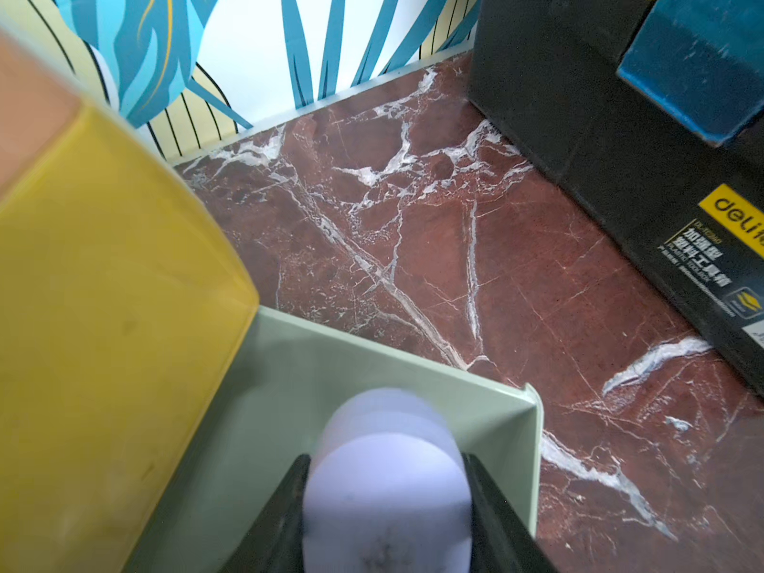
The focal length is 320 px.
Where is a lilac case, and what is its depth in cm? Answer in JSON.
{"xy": [383, 511], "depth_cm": 7.3}
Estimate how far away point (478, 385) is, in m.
0.123
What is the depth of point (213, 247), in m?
0.098
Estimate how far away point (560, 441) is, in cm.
19.5
